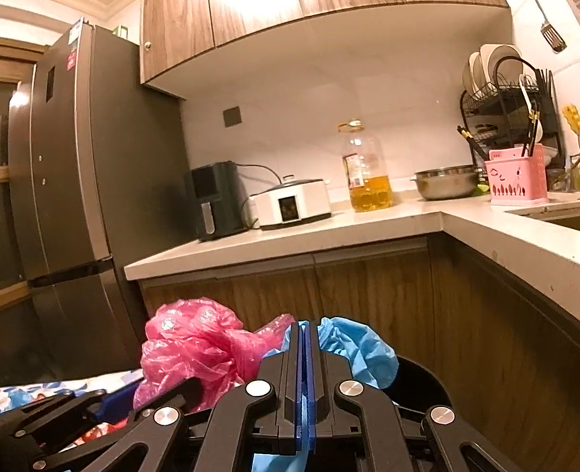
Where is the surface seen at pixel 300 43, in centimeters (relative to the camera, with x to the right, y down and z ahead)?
(3.3, -79.7, 101.7)

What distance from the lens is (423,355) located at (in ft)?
2.35

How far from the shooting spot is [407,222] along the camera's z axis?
659 millimetres

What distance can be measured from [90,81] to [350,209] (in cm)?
114.4

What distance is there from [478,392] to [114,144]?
132.8 centimetres

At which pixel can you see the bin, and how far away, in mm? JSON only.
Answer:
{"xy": [426, 382], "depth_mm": 214}

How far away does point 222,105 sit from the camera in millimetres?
1319

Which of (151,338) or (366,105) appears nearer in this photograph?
(151,338)

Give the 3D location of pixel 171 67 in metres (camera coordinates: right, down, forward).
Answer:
(-0.483, -0.689, 0.977)

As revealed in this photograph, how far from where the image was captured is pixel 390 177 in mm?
1190

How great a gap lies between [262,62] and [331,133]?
1.493 ft

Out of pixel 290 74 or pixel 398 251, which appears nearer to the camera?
pixel 398 251

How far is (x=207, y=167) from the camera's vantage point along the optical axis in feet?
3.75

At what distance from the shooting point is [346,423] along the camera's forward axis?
0.07 metres

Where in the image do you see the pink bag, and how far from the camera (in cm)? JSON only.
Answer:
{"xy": [191, 343], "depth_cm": 15.9}

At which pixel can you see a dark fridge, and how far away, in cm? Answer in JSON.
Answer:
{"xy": [66, 170], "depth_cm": 75.7}

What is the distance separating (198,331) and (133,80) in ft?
4.17

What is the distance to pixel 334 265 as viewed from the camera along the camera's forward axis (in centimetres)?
73.9

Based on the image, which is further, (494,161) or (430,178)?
(430,178)

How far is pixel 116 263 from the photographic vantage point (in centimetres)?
86.1

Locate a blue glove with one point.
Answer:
[354,343]
